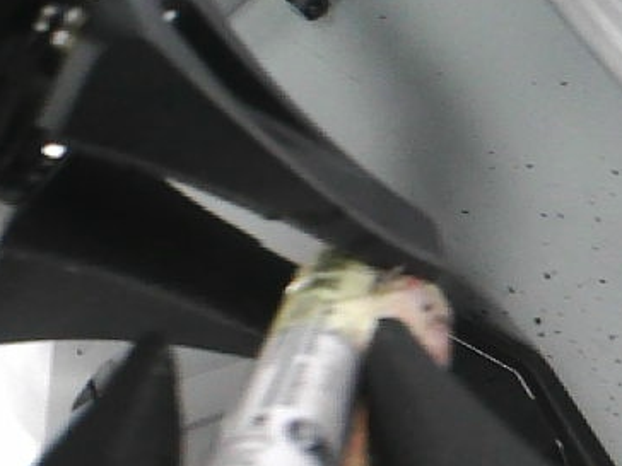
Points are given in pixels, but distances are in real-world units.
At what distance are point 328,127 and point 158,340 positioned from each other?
3.974 feet

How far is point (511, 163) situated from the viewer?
1.152 m

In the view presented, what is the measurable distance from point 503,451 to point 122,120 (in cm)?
7.3

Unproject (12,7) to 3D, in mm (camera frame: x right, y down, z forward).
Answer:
(-45, -34, 123)

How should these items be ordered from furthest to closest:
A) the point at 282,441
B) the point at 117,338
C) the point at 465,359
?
the point at 465,359 → the point at 117,338 → the point at 282,441

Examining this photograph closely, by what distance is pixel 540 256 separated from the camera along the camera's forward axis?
1109mm

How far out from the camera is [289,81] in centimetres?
136.1

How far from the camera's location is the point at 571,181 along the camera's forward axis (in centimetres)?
110.5

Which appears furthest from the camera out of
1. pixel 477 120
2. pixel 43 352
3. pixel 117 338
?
pixel 477 120

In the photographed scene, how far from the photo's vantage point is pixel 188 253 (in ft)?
0.557

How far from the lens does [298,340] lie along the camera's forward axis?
11.4 centimetres

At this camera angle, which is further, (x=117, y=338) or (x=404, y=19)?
(x=404, y=19)

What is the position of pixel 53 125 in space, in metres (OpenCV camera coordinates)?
(-0.039, -0.016, 0.124)

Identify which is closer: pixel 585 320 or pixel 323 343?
pixel 323 343

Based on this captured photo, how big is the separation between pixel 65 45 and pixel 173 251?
0.177ft

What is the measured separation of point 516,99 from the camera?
1.167 metres

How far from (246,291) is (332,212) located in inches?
1.50

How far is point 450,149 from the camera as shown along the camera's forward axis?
1.199 m

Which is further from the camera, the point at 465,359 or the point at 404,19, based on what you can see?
the point at 404,19

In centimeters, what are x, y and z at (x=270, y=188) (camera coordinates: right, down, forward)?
(-0.7, -0.7, 13.6)

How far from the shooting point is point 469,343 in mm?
1048

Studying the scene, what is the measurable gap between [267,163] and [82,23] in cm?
3.6
